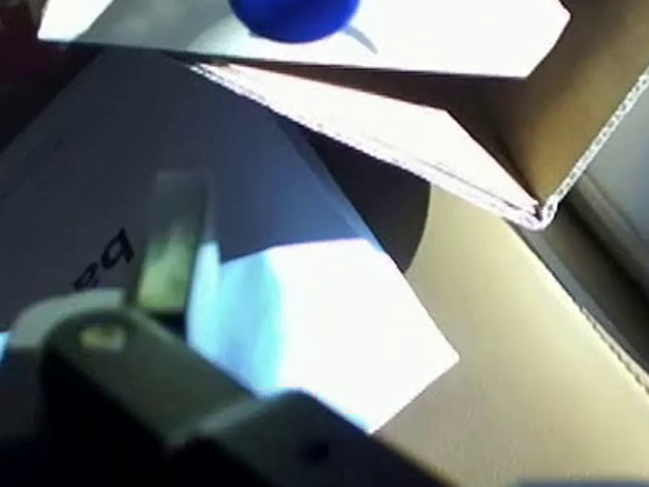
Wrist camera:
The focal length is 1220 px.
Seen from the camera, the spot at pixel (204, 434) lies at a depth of 96 mm.
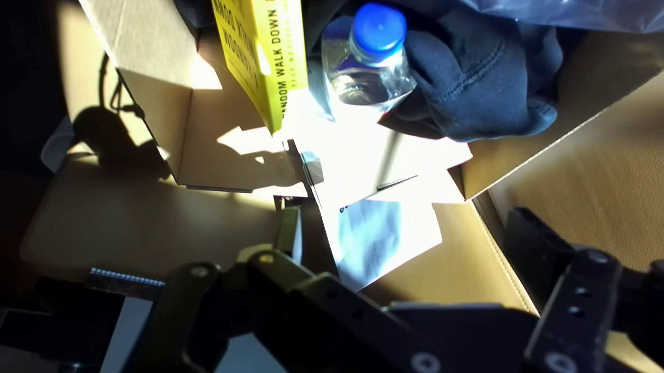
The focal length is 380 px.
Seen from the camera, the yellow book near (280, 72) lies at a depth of 250 mm.
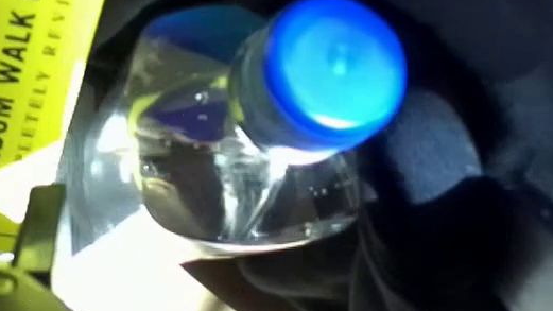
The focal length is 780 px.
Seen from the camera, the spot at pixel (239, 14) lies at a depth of 179 mm.
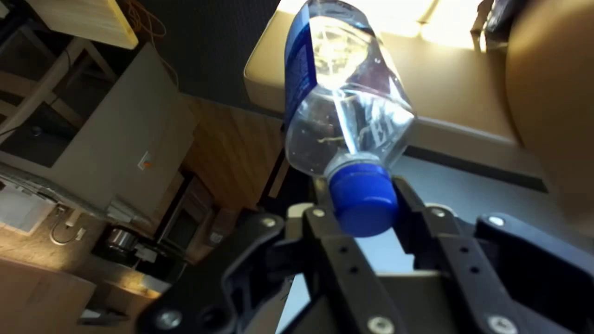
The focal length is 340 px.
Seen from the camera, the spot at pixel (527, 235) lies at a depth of 111 mm.
